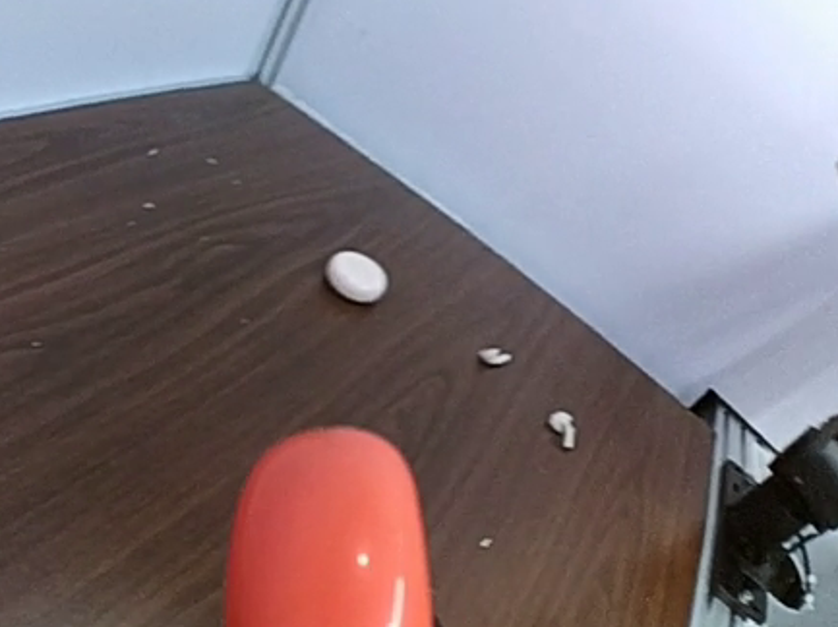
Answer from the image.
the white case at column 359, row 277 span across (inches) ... 2
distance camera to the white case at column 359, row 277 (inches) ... 21
